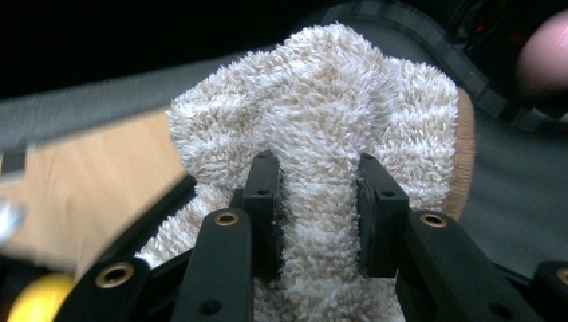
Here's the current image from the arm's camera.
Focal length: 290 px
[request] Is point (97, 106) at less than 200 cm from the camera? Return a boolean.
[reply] True
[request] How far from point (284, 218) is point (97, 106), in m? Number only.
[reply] 1.323
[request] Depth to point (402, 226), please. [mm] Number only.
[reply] 77
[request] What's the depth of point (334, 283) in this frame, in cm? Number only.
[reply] 8.4
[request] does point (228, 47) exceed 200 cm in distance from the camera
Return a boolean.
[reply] False
